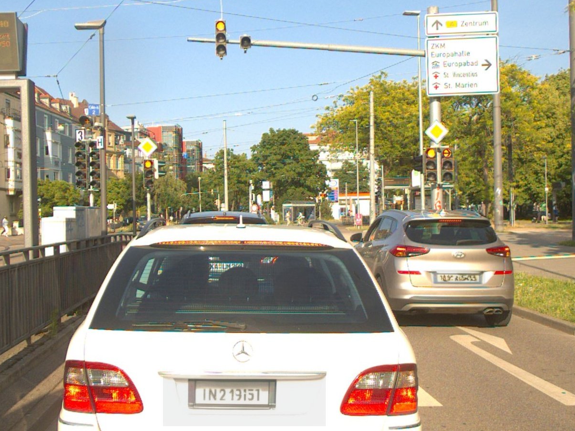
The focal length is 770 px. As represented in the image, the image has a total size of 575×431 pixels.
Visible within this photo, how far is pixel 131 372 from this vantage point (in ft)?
10.5

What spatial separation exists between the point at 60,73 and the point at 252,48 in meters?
7.33

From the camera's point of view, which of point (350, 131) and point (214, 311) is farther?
point (350, 131)

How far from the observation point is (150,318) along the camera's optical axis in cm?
336

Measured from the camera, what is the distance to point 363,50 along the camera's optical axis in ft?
63.5

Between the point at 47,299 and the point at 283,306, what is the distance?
18.5 feet

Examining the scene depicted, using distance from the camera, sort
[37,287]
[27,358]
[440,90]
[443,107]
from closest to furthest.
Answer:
[27,358]
[37,287]
[440,90]
[443,107]

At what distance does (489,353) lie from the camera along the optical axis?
908 centimetres

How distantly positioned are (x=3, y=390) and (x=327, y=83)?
83.4 ft

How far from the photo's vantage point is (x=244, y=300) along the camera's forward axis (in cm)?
345

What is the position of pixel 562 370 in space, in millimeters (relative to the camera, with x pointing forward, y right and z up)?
(8134, 2828, -1527)

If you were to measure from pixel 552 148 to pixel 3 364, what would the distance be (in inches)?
2620

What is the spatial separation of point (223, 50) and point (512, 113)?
34.2 meters

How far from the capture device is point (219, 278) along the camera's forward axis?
11.3 ft

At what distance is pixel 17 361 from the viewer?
6.92 metres

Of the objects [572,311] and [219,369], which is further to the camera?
[572,311]

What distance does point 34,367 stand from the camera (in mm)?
7060

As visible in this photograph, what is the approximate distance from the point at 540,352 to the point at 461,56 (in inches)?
450

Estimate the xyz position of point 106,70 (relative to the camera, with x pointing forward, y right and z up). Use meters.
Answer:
(13.67, -3.23, 2.47)

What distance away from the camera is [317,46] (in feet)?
63.4

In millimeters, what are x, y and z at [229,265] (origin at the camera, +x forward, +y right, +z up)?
(3583, -270, -219)

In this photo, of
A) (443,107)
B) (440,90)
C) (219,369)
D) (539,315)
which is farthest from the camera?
(443,107)

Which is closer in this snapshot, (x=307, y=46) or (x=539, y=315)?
(x=539, y=315)
